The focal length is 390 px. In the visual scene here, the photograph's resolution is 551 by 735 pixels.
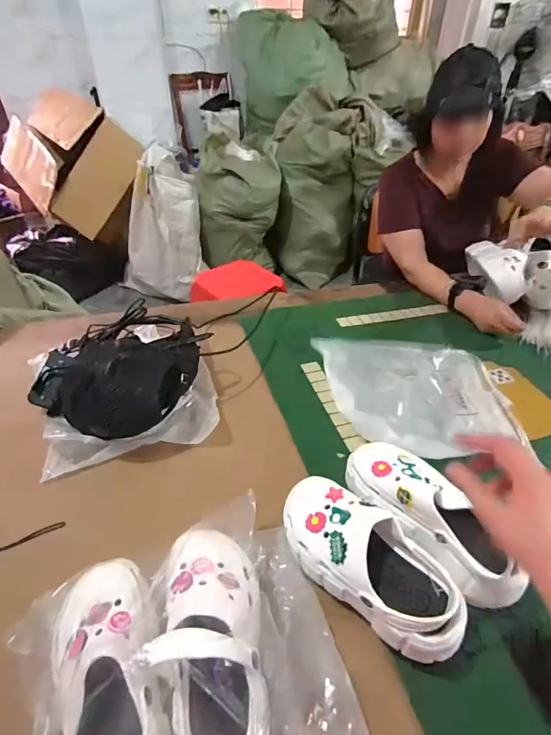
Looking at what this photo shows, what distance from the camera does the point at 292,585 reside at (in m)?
0.513

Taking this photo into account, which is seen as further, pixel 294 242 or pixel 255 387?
pixel 294 242

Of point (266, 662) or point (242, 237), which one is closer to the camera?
point (266, 662)

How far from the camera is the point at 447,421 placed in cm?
71.0

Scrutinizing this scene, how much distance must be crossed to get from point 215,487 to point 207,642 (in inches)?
16.50

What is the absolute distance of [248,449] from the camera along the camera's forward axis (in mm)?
820

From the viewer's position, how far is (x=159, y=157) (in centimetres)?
205.3

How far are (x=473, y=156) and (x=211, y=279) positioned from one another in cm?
95.0

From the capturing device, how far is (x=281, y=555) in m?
0.541

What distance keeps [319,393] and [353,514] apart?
336 mm

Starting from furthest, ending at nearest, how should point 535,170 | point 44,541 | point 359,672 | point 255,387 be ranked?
point 535,170 → point 255,387 → point 44,541 → point 359,672

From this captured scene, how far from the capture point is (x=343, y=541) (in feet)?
1.534

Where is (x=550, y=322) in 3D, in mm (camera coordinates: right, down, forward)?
(710, -115, 1016)

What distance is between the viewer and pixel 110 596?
433 mm

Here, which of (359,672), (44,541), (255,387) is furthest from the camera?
(255,387)

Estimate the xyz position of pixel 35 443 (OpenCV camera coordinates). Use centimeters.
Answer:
(-55.0, 17.6, 89.3)

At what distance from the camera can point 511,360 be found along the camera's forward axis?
3.107 feet

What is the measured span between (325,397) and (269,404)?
0.130m

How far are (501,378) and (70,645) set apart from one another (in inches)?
35.51

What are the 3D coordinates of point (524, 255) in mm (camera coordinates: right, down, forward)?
(703, -316, 1119)

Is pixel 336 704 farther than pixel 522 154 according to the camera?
No

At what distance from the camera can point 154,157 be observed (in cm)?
205.3

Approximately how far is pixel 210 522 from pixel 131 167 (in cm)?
221.4
